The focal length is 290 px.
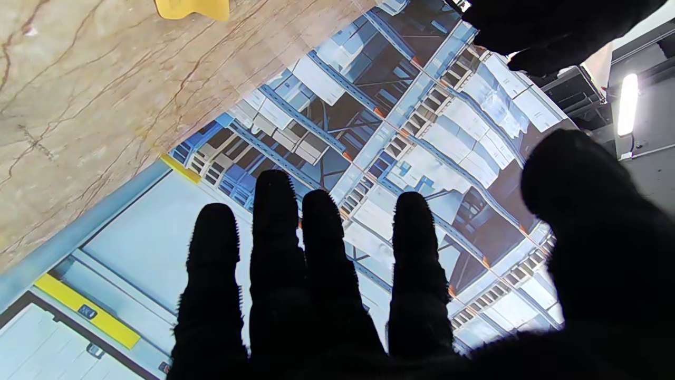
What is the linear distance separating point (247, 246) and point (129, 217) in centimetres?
16.8

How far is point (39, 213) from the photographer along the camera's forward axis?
299 millimetres

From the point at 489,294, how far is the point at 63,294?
2.260 ft

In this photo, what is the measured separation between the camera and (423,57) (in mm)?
762

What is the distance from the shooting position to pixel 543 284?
642mm

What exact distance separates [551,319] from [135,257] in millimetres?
794

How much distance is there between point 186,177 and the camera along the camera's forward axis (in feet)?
1.479

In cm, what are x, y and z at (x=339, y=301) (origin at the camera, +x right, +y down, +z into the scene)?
(0.1, 3.7, 9.6)

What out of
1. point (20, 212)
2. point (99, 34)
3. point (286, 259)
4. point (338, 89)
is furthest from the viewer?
point (338, 89)

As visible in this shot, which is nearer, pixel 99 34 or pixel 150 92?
pixel 99 34

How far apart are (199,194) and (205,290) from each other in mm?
390

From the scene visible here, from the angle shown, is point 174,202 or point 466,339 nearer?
point 174,202

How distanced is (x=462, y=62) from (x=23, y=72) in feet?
2.937

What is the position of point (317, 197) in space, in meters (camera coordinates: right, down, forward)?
(-0.008, 0.003, 0.117)

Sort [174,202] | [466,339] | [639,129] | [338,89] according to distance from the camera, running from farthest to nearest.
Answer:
[639,129] > [338,89] > [466,339] > [174,202]

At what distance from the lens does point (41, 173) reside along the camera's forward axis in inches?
10.09

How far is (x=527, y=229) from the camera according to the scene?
68.4cm

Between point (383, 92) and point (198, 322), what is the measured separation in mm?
648

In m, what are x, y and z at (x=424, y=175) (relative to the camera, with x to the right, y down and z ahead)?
(0.186, -0.030, 0.615)

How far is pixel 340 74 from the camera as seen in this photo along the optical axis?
0.640 metres

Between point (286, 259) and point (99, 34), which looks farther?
point (99, 34)

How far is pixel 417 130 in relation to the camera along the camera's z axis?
2.150 ft

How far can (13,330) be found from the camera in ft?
1.069
